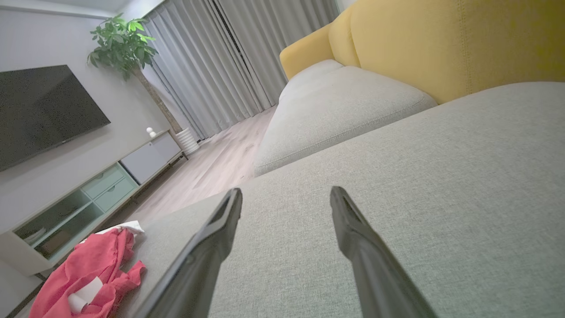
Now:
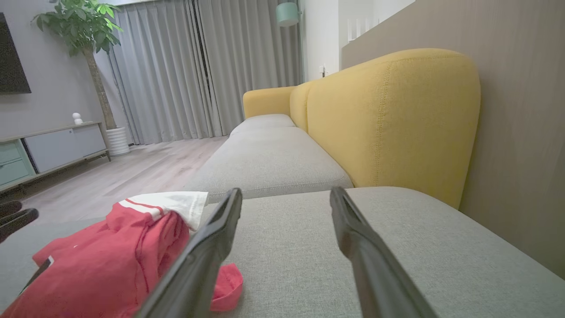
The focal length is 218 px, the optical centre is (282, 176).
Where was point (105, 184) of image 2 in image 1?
[190, 179]
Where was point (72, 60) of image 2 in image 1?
[128, 83]
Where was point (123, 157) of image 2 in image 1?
[196, 153]
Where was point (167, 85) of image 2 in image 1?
[208, 75]
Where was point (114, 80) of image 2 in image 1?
[165, 88]
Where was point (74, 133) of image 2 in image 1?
[153, 145]
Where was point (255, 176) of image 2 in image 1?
[319, 128]
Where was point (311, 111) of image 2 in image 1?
[359, 40]
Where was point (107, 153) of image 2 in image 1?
[183, 153]
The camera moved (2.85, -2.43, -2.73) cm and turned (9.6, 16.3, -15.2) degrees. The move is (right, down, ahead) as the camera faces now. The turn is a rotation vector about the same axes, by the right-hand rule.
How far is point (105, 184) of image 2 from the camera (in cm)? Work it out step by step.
Match in image 1: (190, 179)
Lens distortion: small
Without the rotation = (190, 179) rotated by (-9.6, -16.3, 15.2) degrees = (102, 181)
Disparity in x = 102 - 105 = -3 px, too small to triangulate
Depth ~ 187.2 cm
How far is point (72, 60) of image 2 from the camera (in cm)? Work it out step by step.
Match in image 1: (128, 83)
Lens distortion: too large to triangulate
Depth ~ 261.1 cm
